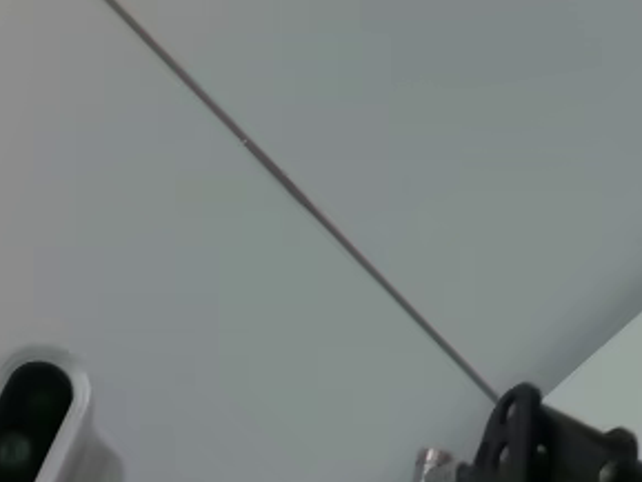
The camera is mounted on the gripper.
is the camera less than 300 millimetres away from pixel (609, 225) nope
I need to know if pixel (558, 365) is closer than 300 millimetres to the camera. nope
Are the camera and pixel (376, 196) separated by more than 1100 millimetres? nope
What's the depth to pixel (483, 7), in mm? 651 millimetres
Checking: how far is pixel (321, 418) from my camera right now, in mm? 716 millimetres
